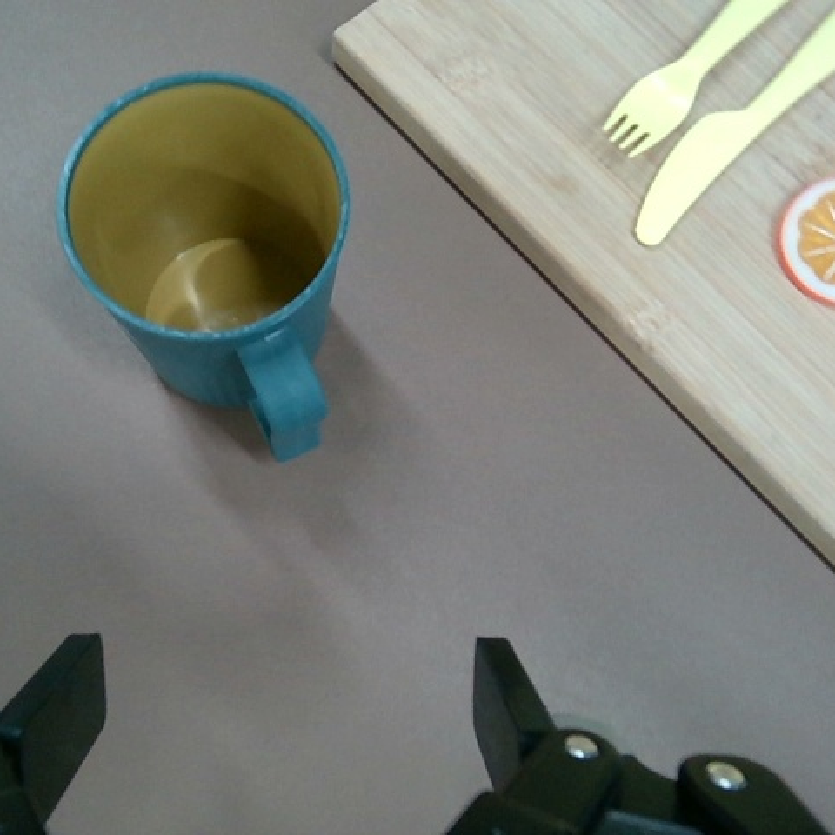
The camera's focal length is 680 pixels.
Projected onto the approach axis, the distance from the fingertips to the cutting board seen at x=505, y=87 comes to 14.8cm.
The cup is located 18.0cm from the end effector's fingertips.
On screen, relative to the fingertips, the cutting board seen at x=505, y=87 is higher.
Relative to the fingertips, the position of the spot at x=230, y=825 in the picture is lower.
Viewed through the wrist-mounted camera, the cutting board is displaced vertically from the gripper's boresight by 19.8cm up.
